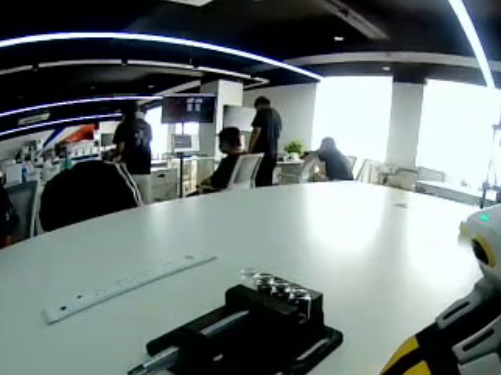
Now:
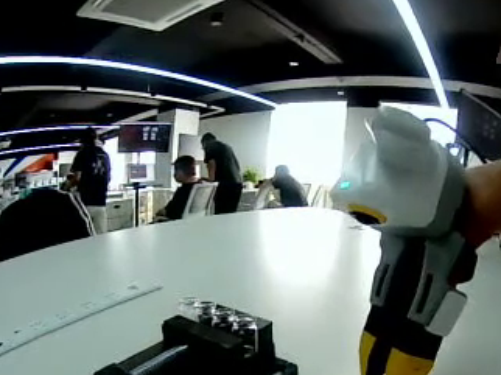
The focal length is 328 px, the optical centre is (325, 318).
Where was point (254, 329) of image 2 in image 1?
[307, 299]
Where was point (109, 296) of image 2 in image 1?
[167, 264]
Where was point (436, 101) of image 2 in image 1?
[482, 81]
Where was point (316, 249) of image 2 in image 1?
[362, 225]
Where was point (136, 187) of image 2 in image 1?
[180, 157]
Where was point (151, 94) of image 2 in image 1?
[194, 66]
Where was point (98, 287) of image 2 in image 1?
[155, 255]
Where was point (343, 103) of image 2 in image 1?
[388, 78]
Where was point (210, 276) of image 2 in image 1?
[264, 247]
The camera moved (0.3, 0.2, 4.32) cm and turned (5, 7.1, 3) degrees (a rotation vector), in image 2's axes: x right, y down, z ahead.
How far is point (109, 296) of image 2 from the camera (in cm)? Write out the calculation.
In image 1: (167, 264)
Lens distortion: too large to triangulate
Depth by eye ≈ 43.6 cm
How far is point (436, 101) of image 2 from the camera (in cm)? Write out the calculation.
In image 1: (482, 81)
Lens distortion: too large to triangulate
Depth by eye ≈ 405.5 cm
